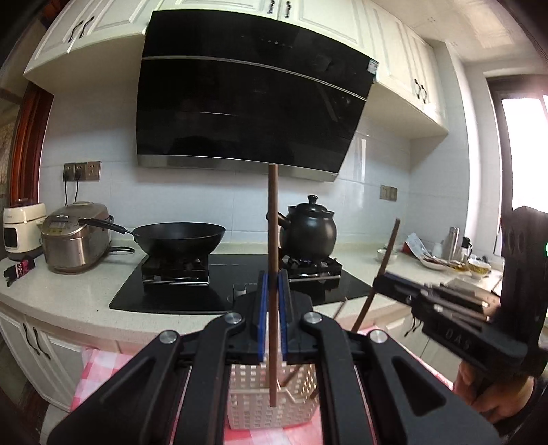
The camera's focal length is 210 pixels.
Which is the more faraway one, the surface at [110, 297] or the surface at [285, 243]?
A) the surface at [110, 297] B) the surface at [285, 243]
B
the camera and the surface at [328, 164] less than 23 inches apart?
A) Yes B) No
B
If you measured from the camera, would the surface at [260, 107] or the surface at [346, 249] be closer?
A) the surface at [260, 107] B) the surface at [346, 249]
A
Depth to the surface at [360, 285], please.
A) 12 inches B) 26 inches C) 5 inches
B
Give me the range from the camera to the surface at [222, 321].
A) 3 inches B) 2 inches
A
